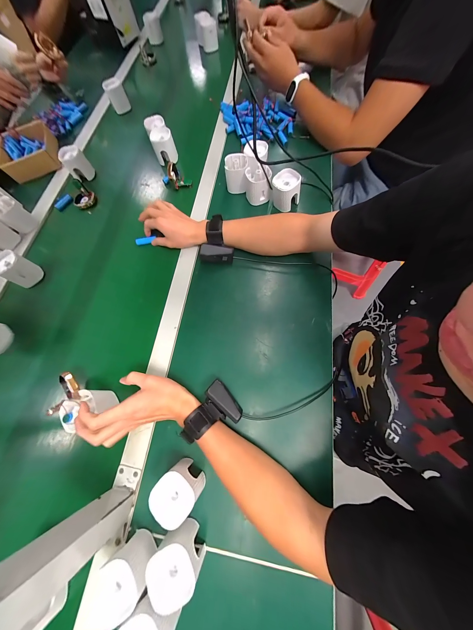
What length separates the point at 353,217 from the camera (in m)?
0.307

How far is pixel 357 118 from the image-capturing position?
47.4cm

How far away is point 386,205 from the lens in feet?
0.879

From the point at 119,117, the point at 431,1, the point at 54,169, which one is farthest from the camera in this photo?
the point at 119,117

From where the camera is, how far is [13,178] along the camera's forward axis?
615mm

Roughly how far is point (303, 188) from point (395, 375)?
1.578 feet

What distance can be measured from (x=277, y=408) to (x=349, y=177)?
33.65 inches

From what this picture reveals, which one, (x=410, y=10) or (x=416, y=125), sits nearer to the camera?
(x=410, y=10)

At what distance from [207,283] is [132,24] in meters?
1.344

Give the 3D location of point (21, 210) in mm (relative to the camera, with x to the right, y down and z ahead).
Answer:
(-547, -266, 531)

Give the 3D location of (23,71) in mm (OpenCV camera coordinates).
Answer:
(-647, -740, 633)

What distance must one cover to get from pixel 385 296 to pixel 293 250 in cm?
19.5

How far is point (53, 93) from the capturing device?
839 millimetres

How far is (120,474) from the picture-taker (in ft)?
1.109

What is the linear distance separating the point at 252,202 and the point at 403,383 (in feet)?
1.572

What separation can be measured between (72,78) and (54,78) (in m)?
0.396

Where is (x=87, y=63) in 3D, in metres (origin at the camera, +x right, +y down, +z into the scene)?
(-0.671, -1.132, 0.938)

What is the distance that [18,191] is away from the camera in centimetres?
64.4

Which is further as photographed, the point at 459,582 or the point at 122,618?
the point at 122,618

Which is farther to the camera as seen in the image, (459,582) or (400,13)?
(400,13)

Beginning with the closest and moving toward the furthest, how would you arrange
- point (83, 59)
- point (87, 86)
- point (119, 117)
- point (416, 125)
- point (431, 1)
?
1. point (431, 1)
2. point (416, 125)
3. point (119, 117)
4. point (83, 59)
5. point (87, 86)

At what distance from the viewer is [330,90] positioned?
0.844m

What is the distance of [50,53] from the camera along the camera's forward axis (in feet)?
2.235
